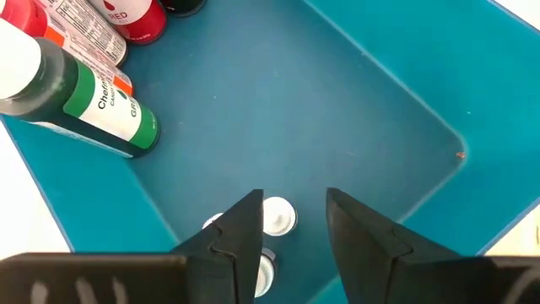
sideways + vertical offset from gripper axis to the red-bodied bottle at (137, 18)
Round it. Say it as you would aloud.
Four inches to the left, three inches up
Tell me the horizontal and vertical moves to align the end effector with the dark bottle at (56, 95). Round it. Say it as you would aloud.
Four inches to the left, two inches up
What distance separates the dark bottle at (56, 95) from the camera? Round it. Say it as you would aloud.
Four inches
